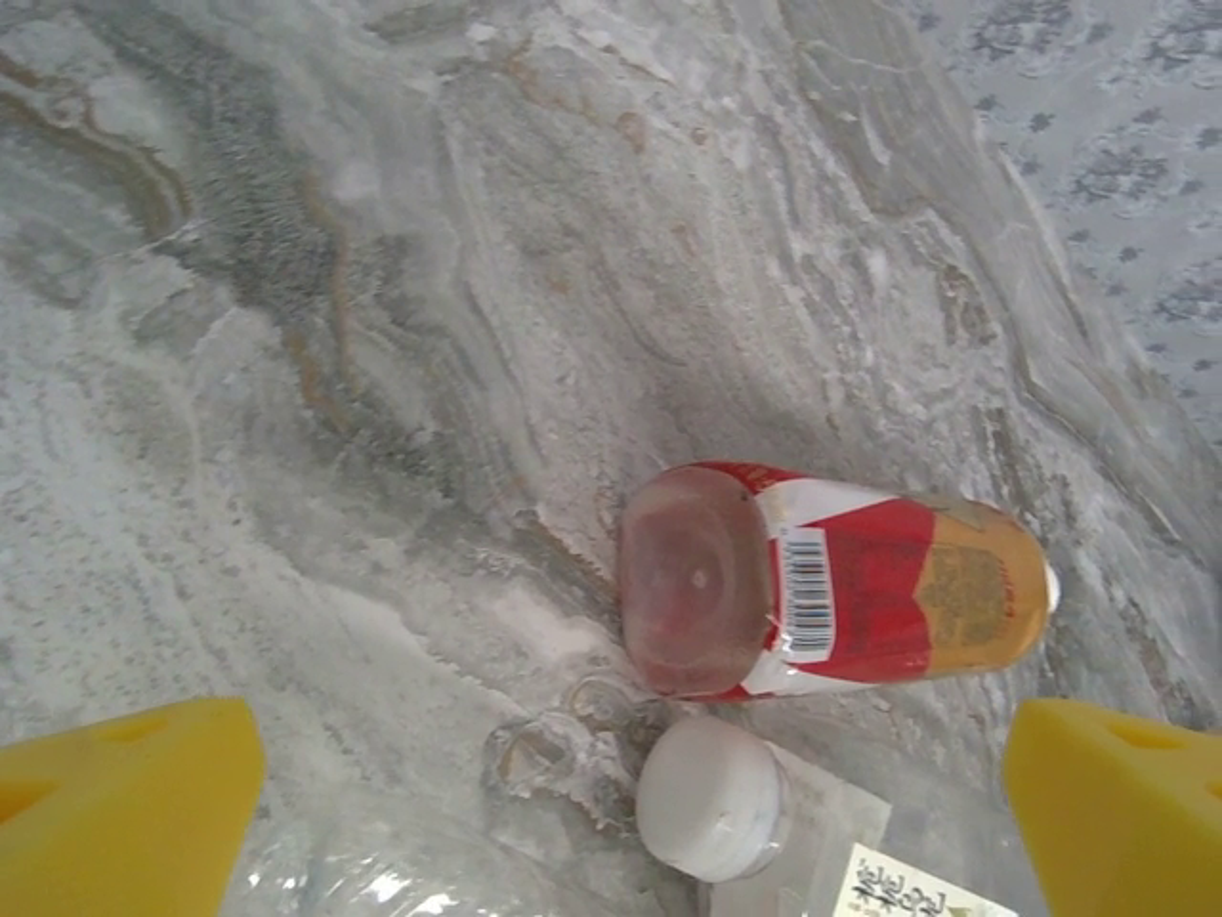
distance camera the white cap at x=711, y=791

19.6 cm

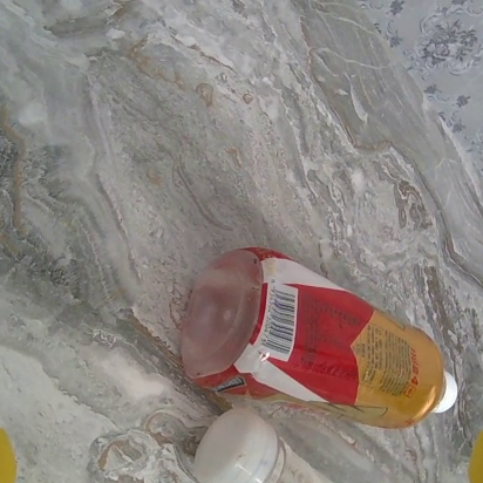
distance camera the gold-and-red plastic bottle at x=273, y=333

19.2 cm

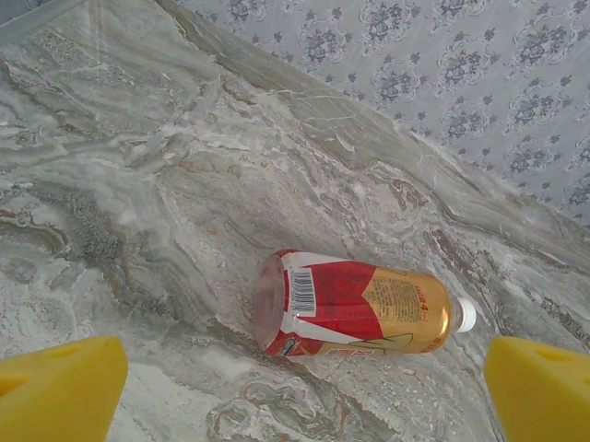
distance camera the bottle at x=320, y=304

22.8 cm

